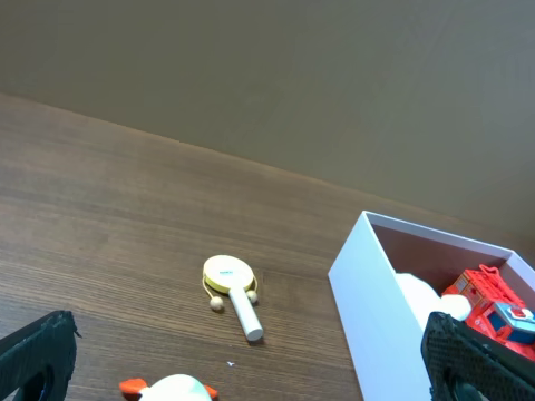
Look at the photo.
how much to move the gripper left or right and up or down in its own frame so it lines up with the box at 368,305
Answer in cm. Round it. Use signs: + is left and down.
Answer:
[-10, 15]
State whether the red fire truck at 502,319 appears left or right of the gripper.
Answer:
right
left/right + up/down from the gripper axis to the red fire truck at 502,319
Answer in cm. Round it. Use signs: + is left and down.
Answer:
[-23, 17]
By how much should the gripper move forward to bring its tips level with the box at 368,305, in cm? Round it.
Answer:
17
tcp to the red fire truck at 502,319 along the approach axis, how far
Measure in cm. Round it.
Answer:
18
